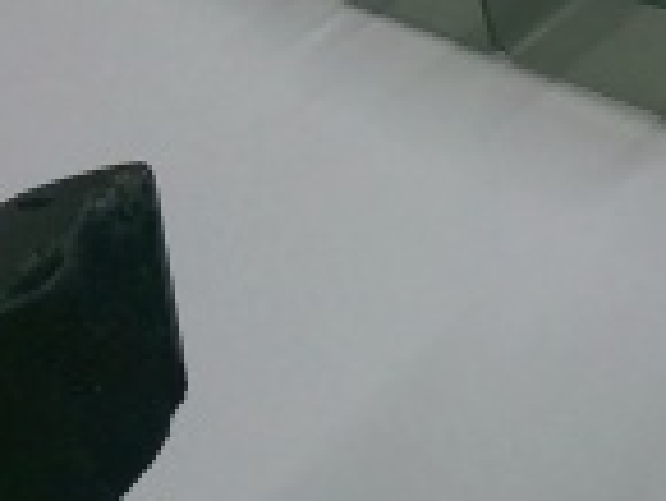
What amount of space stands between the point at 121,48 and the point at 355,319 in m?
0.14

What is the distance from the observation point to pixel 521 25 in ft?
0.75

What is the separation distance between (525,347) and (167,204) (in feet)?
0.33

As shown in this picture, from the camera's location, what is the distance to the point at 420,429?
176 millimetres

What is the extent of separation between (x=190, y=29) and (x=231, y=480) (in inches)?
6.42

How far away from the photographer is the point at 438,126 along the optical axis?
237 mm

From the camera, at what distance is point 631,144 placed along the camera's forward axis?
21.1cm

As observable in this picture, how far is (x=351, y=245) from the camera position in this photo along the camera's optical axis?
21.6 cm

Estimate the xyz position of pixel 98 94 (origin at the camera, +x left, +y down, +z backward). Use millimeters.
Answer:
(61, -42, -292)

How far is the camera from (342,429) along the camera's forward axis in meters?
0.18

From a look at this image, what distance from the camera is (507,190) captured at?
0.698 ft

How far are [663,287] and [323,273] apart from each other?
7.1 centimetres

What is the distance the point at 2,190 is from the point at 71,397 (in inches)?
7.74

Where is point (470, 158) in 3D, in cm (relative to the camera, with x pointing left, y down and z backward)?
(-3.1, -2.1, -22.4)

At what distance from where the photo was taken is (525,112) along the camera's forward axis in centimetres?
23.0

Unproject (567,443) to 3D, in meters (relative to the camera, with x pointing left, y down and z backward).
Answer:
(-0.039, 0.032, -0.163)

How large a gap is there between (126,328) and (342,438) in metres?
0.09

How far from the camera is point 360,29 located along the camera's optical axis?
0.910 ft
